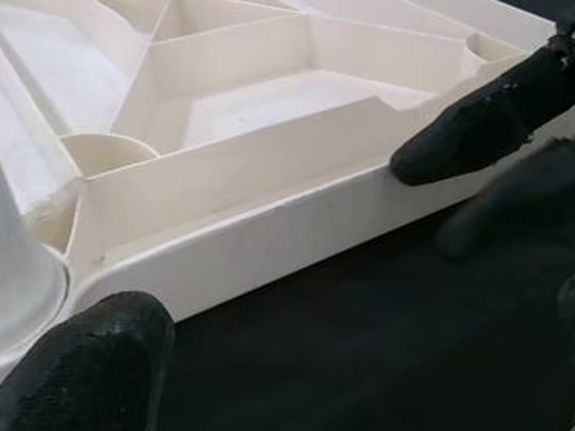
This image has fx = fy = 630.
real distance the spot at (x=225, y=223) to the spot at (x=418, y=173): 3 in
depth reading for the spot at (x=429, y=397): 9 in
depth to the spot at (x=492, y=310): 9 in
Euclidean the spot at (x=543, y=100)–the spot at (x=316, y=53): 8 in
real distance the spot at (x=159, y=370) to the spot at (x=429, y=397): 6 in
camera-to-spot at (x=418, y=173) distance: 9 in
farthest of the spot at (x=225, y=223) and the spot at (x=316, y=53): The spot at (x=316, y=53)
